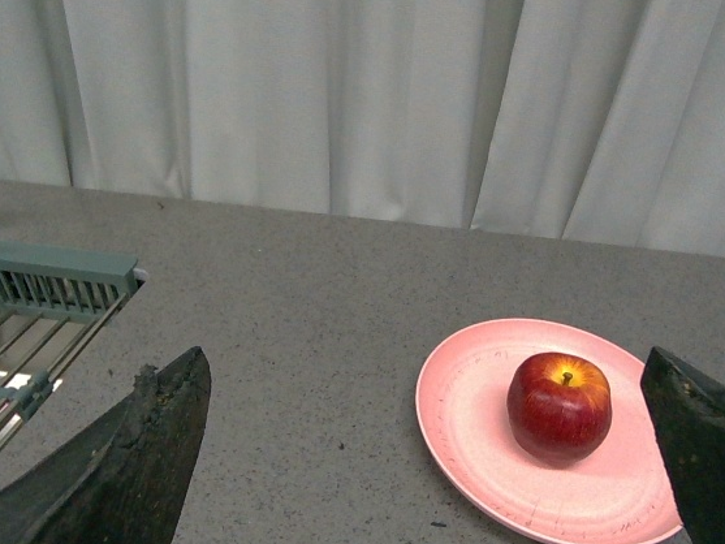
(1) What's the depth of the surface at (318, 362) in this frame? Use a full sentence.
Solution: The camera's distance to the surface at (318, 362) comes out to 0.492 meters.
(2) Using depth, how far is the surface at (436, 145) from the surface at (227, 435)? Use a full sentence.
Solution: From the surface at (436, 145) to the surface at (227, 435) it is 0.430 meters.
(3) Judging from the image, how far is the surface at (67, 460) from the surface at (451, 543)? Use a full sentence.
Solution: As the crow flies, the surface at (67, 460) to the surface at (451, 543) is 0.341 meters.
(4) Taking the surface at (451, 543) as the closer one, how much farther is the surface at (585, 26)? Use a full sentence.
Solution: Relative to the surface at (451, 543), the surface at (585, 26) is further back by 0.217 meters.
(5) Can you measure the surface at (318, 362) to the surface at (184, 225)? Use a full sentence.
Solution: The real-world distance between the surface at (318, 362) and the surface at (184, 225) is approximately 0.324 meters.
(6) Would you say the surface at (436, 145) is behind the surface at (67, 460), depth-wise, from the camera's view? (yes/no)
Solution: Yes
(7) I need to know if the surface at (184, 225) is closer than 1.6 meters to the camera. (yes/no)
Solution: Yes
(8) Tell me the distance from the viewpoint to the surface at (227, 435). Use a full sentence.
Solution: The depth of the surface at (227, 435) is 0.420 meters.
